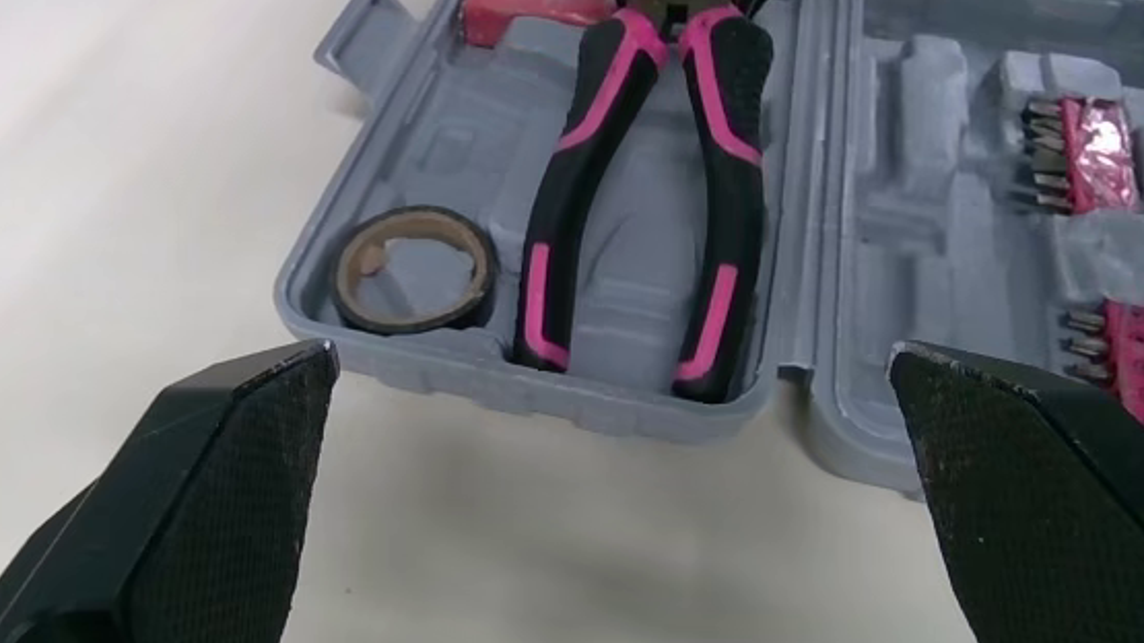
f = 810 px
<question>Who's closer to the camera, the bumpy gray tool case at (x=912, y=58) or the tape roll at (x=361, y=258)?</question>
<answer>The tape roll</answer>
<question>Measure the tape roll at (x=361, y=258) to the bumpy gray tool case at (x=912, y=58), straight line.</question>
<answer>Roughly 7.0 inches</answer>
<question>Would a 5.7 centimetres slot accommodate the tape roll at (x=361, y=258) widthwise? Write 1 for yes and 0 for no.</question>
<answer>1</answer>
